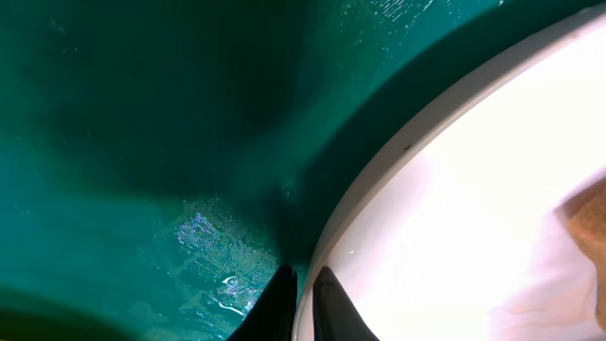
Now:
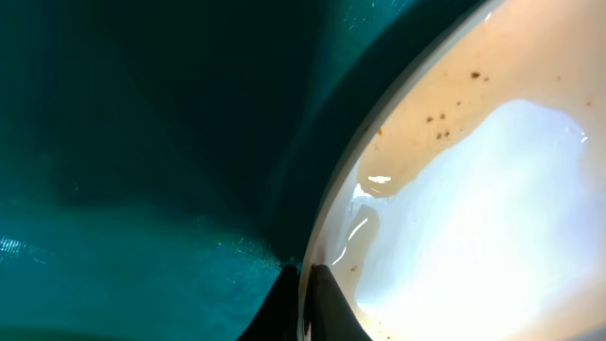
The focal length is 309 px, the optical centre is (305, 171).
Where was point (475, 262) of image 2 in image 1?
[454, 291]
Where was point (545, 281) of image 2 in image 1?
[506, 318]
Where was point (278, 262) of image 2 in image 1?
[277, 258]
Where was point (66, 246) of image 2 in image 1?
[51, 200]
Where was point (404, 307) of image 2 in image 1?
[380, 322]
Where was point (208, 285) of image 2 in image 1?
[195, 269]
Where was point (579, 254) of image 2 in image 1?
[541, 299]
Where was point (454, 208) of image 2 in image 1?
[451, 237]
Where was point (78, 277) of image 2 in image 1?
[54, 235]
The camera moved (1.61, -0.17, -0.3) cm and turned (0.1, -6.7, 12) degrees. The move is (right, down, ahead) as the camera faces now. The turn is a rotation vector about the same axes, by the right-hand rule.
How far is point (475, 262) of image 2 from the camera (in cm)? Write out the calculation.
In image 1: (454, 291)
Lens distortion: small
With the camera's turn undone = (454, 291) rotated by (-0.1, 6.7, -12) degrees = (525, 260)
Shift in x = 525 − 475 = 50 px
Pixels from centre = 525 − 305 = 220 px
Depth = (focal length × move right − pixels from centre × move ahead) ÷ shift = (309 × 1.61 − 220 × (-0.3)) ÷ 50 = (497.49 − (-66)) ÷ 50 = 563.49 ÷ 50 = 11.3 cm
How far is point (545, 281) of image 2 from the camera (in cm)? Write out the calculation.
In image 1: (506, 318)
Lens distortion: small
With the camera's turn undone = (506, 318) rotated by (-0.1, 6.7, -12) degrees = (592, 279)
Shift in x = 592 − 545 = 47 px
Pixels from centre = 592 − 305 = 287 px
Depth = (focal length × move right − pixels from centre × move ahead) ÷ shift = (309 × 1.61 − 287 × (-0.3)) ÷ 47 = (497.49 − (-86.1)) ÷ 47 = 583.59 ÷ 47 = 12.4 cm
